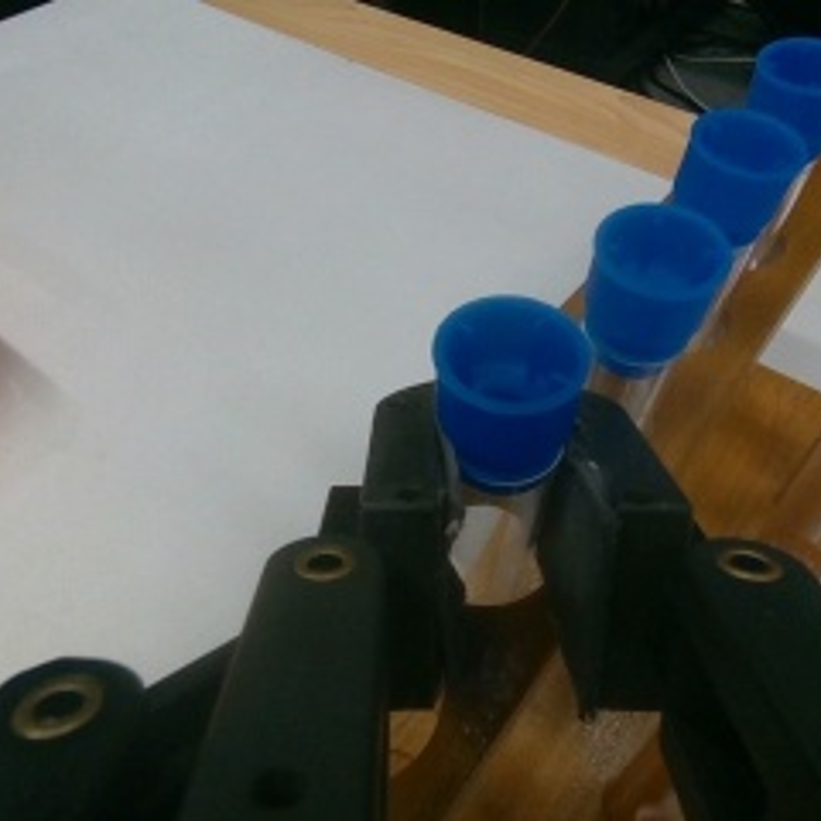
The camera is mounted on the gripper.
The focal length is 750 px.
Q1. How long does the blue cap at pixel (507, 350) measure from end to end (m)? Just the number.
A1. 0.022

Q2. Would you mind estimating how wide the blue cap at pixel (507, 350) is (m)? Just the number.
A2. 0.014

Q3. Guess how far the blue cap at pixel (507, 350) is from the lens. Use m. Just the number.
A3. 0.082

